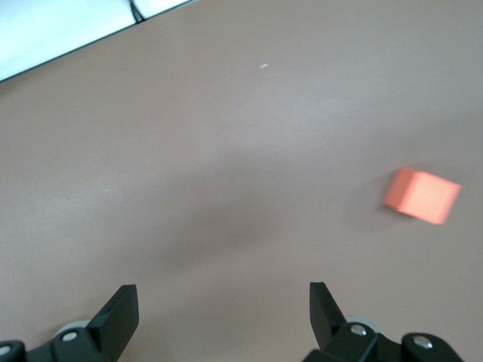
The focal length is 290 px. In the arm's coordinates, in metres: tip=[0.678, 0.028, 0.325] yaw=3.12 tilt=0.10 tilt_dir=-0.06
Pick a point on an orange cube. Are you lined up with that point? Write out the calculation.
Orange cube: pixel (421, 195)
Going straight down, the gripper lands at: (253, 196)
Error right in the image ≈ 0.241 m
Error up in the image ≈ 0.010 m
Image right, in the arm's axes = (cos(yaw), sin(yaw)) = (cos(3.12), sin(3.12)) = (-1.000, 0.022)
Image up, in the arm's axes = (-sin(yaw), cos(yaw)) = (-0.022, -1.000)
Move = error right × image right + error up × image up = 0.241 × (-1.000, 0.022) + 0.010 × (-0.022, -1.000) = (-0.241, -0.005) m
New position = tip + move = (0.678, 0.028) + (-0.241, -0.005) = (0.437, 0.023) m
Length of the move = √((-0.241)² + (-0.005)²) = 0.241 m
Lined up (within 0.02 m)? 0.241 ≥ 0.02, so no
